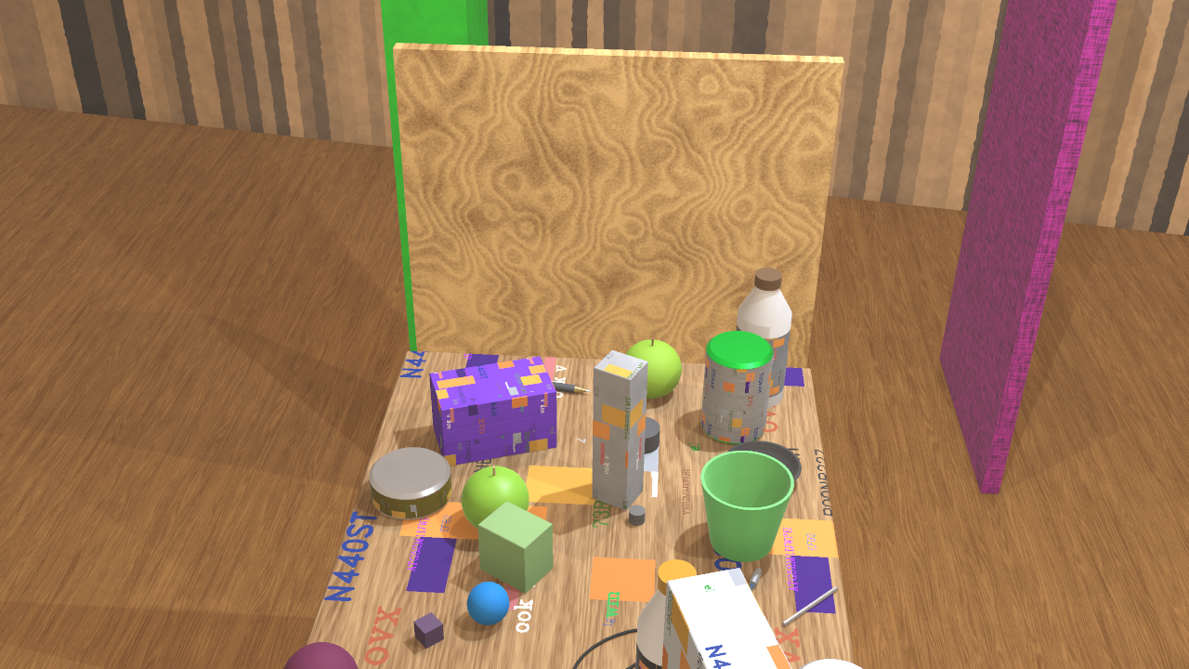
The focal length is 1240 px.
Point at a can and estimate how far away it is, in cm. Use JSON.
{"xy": [736, 386], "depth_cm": 135.7}
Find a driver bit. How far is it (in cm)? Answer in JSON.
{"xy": [809, 606], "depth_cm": 118.8}
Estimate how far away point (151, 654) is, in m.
2.319
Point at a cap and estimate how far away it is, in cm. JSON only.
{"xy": [636, 515], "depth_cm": 128.1}
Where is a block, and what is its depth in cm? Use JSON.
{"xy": [516, 546], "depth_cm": 117.8}
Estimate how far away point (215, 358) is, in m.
3.149
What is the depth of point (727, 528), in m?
1.216
